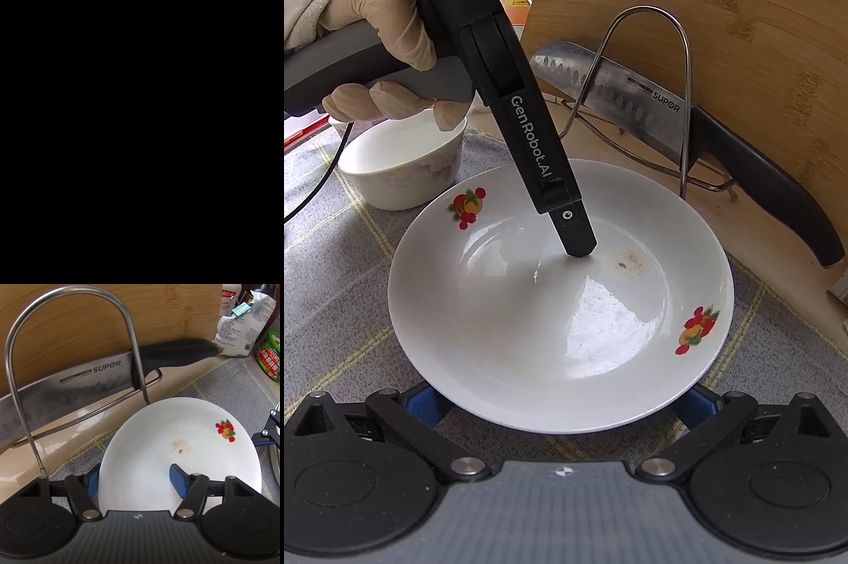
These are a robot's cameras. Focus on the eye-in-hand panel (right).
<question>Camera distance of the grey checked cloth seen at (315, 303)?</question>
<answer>0.174 m</answer>
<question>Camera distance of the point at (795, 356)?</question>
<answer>0.161 m</answer>
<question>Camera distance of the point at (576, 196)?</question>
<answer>0.130 m</answer>
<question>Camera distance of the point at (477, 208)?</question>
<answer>0.184 m</answer>
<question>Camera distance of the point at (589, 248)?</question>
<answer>0.174 m</answer>
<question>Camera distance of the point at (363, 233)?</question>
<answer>0.216 m</answer>
